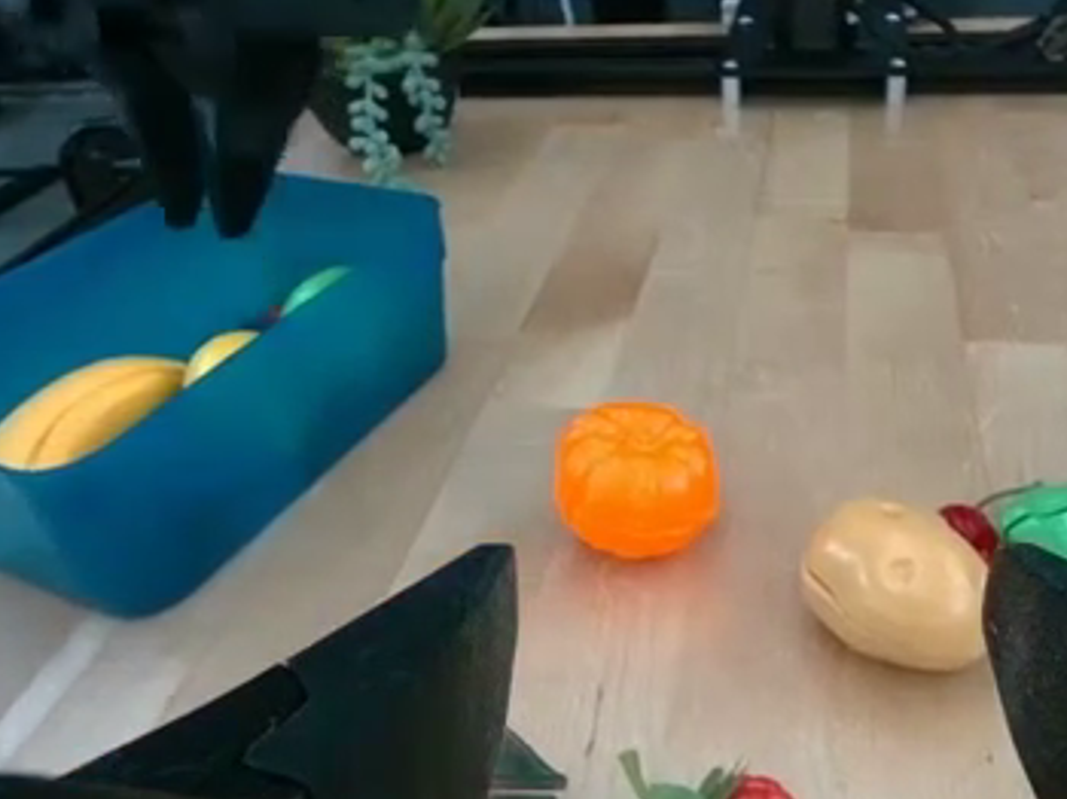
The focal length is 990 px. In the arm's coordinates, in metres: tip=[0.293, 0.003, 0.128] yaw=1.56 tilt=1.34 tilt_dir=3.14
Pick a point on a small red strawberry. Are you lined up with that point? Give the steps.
Small red strawberry: at (967, 519)
Going straight down, the gripper lands: below the picture
Error right in the picture ~ 0.075 m
Error up in the picture ~ 0.146 m
Picture right, in the arm's axes = (cos(yaw), sin(yaw)) = (cos(1.56), sin(1.56)) = (0.011, 1.000)
Picture up, in the arm's axes = (-sin(yaw), cos(yaw)) = (-1.000, 0.011)
Move = error right * picture right + error up * picture up = 0.075 * (0.011, 1.000) + 0.146 * (-1.000, 0.011) = (-0.145, 0.077) m
New position = tip + move = (0.293, 0.003) + (-0.145, 0.077) = (0.148, 0.080) m
Length of the move = sqrt((-0.145)**2 + 0.077**2) = 0.164 m
Lined up (within 0.02 m)? 0.164 >= 0.02, so no
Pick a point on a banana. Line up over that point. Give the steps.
Banana: at (108, 394)
Going straight down, the gripper lands: below the picture
Error right in the picture ~ -0.212 m
Error up in the picture ~ 0.219 m
Picture right, in the arm's axes = (cos(yaw), sin(yaw)) = (cos(1.56), sin(1.56)) = (0.011, 1.000)
Picture up, in the arm's axes = (-sin(yaw), cos(yaw)) = (-1.000, 0.011)
Move = error right * picture right + error up * picture up = -0.212 * (0.011, 1.000) + 0.219 * (-1.000, 0.011) = (-0.221, -0.210) m
New position = tip + move = (0.293, 0.003) + (-0.221, -0.210) = (0.072, -0.207) m
Length of the move = sqrt((-0.221)**2 + (-0.210)**2) = 0.305 m
Lined up before the move (within 0.02 m)? 0.305 >= 0.02, so no
